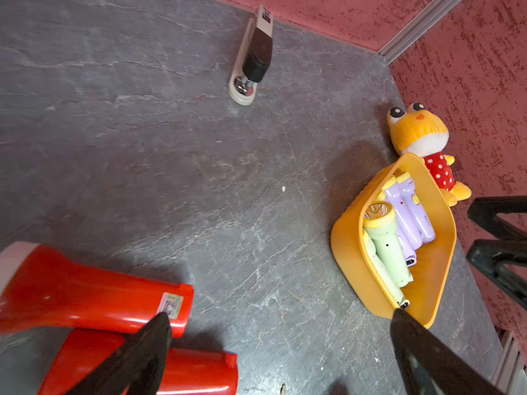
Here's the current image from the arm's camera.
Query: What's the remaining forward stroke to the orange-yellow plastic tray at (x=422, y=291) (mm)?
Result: 161 millimeters.
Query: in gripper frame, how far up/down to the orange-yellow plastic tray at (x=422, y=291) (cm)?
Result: 16.7 centimeters down.
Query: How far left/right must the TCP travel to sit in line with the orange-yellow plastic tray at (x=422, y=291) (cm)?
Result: 20.1 centimeters right.
